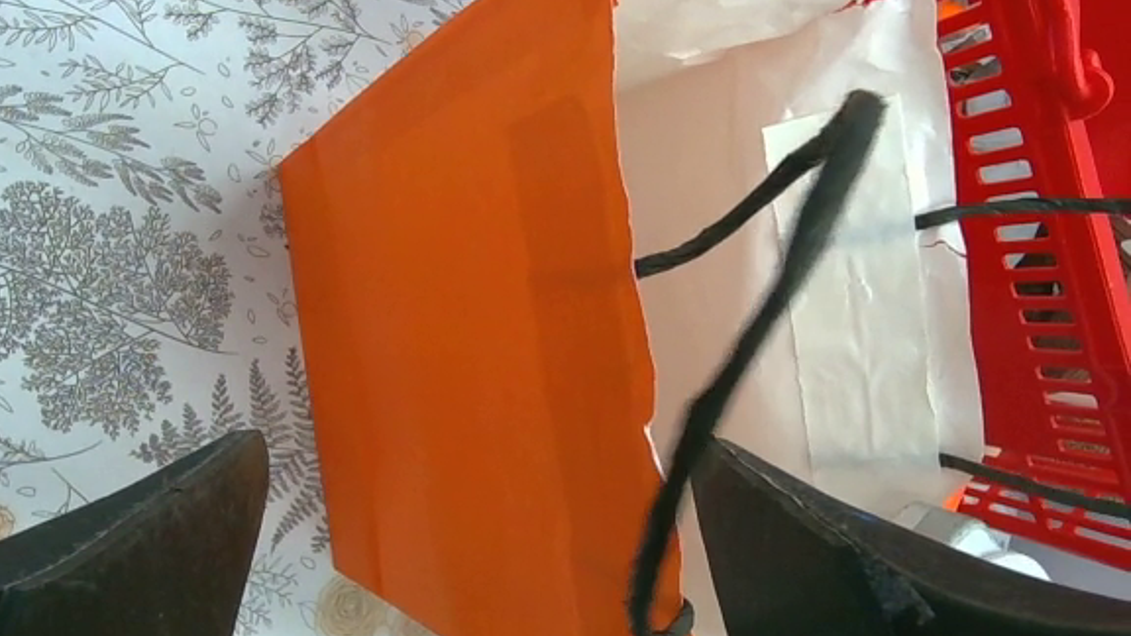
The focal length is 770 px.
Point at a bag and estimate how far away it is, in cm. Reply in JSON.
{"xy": [421, 252], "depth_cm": 25.9}
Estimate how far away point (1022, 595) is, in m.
0.074
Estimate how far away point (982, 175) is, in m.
0.360
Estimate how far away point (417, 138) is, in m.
0.248
